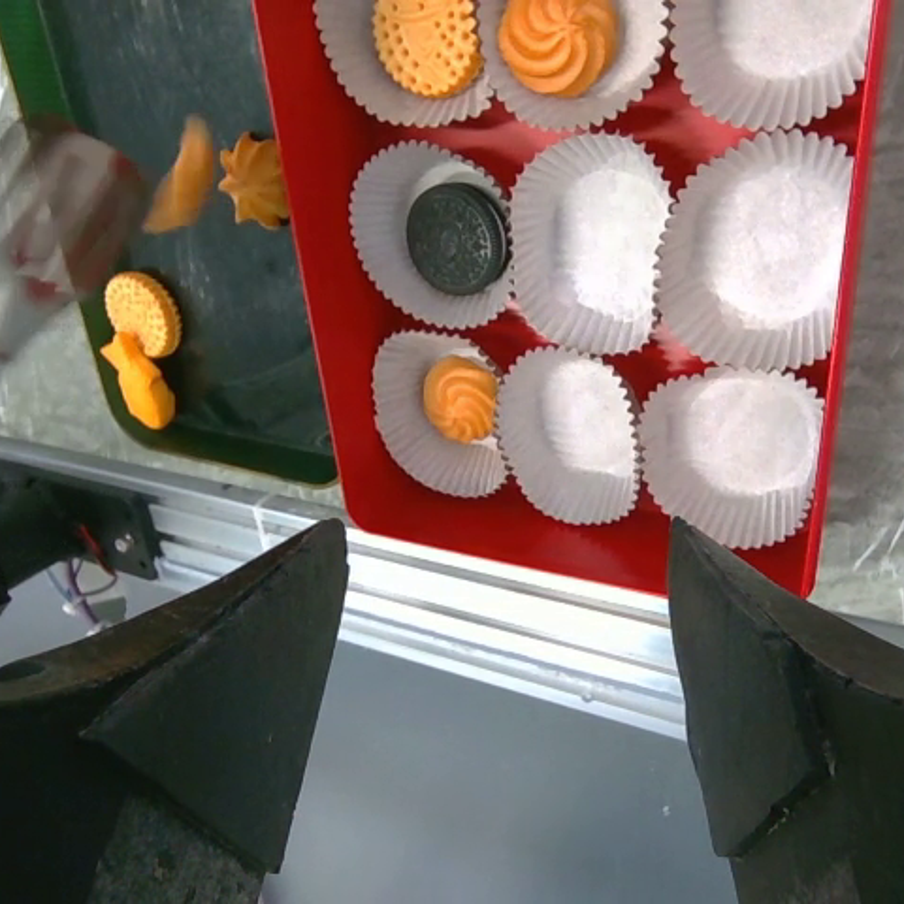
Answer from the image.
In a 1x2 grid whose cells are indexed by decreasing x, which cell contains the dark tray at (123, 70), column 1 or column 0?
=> Column 1.
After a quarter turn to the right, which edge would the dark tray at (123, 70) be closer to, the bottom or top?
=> Top.
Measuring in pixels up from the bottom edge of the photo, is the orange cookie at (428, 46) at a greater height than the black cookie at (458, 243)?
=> Yes.
